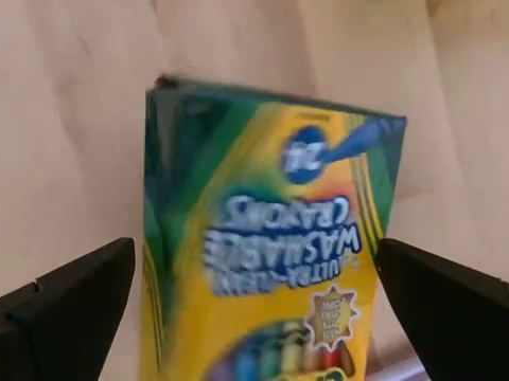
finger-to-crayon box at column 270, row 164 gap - 33 mm.
